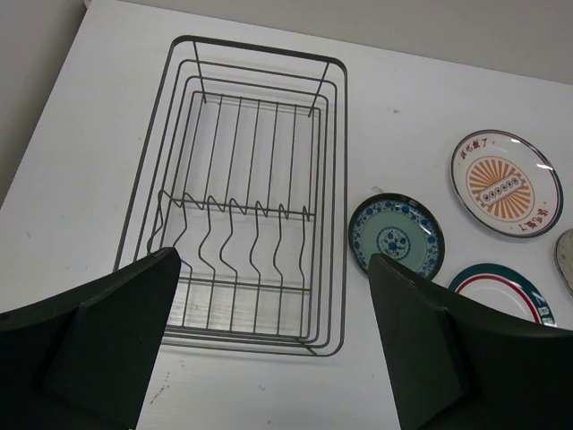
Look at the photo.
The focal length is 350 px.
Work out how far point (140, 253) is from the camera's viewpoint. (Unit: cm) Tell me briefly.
Around 48.4 centimetres.

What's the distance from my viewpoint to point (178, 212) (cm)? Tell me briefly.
I'd estimate 51.1 centimetres.

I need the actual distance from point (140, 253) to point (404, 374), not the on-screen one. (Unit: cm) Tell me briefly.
Best guess: 44.7 centimetres.

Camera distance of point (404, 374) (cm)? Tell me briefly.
10.5 centimetres from the camera.

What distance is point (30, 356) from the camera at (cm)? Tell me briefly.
That's 6.6 centimetres.

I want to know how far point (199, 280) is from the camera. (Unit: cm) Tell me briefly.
Looks like 48.0 centimetres.

